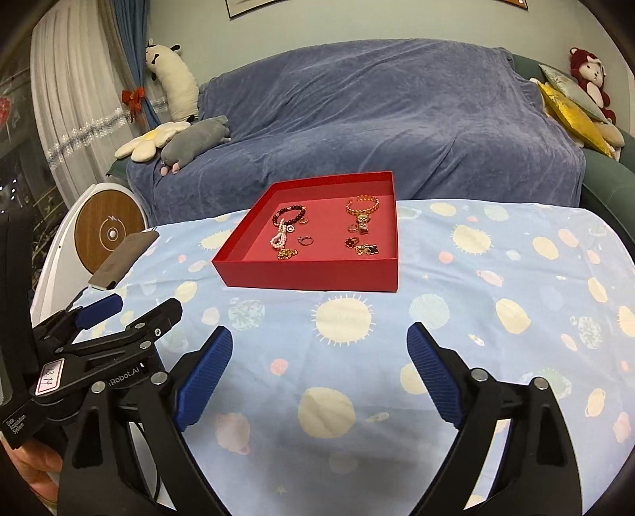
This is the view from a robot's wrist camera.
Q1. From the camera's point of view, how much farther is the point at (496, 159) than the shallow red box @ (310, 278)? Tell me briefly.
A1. Approximately 350 mm.

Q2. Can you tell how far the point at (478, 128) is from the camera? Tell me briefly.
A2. Somewhere near 700 mm.

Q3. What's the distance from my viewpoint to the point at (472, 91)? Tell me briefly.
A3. I'd estimate 819 mm.

